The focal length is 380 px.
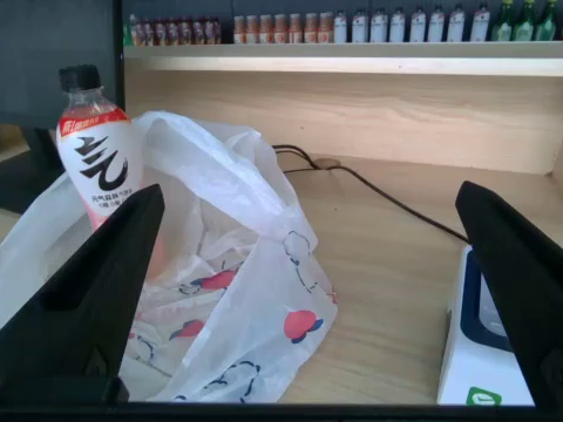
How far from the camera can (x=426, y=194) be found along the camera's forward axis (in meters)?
0.54

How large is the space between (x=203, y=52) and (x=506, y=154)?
1.599 ft

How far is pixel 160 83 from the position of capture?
71.7 centimetres

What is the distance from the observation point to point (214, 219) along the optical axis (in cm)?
47.5

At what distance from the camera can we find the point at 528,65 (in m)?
0.42

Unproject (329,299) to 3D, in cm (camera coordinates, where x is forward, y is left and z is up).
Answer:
(34.7, -4.3, -8.1)

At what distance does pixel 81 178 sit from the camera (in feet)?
1.10

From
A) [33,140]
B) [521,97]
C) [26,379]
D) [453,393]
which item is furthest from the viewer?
[33,140]

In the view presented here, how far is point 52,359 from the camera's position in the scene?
66 mm

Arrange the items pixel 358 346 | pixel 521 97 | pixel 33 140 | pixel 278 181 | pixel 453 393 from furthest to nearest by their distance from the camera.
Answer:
pixel 33 140, pixel 521 97, pixel 278 181, pixel 358 346, pixel 453 393

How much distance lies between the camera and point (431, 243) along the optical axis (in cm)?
44.0

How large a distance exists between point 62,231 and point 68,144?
10.9cm

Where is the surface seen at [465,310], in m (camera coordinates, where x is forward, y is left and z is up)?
(0.269, -0.130, -0.070)

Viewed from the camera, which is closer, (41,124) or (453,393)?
(453,393)

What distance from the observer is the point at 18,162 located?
70.1cm

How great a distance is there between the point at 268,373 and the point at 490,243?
0.721 feet

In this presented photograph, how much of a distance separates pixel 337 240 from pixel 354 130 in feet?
0.84

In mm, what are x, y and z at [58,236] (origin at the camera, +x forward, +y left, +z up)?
(385, 223, -26)

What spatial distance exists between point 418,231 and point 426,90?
0.24 metres

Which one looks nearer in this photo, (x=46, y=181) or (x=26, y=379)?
(x=26, y=379)

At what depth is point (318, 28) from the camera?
75.33 inches

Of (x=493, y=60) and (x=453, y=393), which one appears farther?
(x=493, y=60)

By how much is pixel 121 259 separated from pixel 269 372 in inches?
8.54
